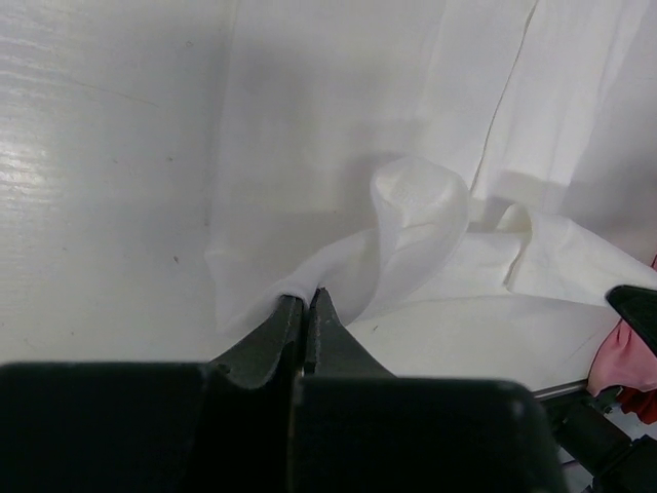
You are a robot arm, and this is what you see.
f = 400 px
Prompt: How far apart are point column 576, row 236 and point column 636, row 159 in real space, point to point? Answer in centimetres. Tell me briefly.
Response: Close to 16.5 cm.

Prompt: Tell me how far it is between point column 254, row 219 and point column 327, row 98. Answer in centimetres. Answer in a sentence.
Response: The distance is about 7.1 cm.

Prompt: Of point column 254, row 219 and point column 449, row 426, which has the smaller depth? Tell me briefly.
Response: Point column 449, row 426, by the look of it.

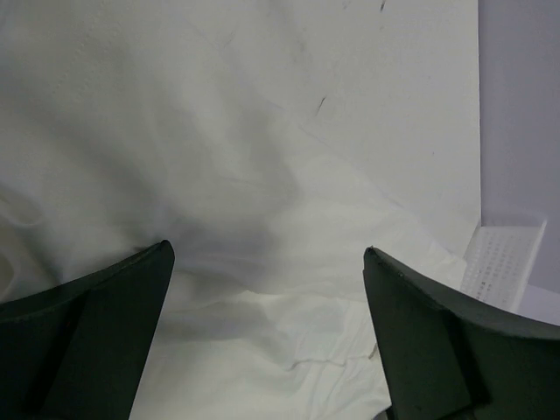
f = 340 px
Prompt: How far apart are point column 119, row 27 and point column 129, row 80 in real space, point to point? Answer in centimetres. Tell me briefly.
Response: Close to 1.8 cm.

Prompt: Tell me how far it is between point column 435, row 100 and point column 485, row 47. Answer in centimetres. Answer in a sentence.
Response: The distance is about 12.6 cm.

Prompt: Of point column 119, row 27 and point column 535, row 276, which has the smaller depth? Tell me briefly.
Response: Point column 119, row 27, by the look of it.

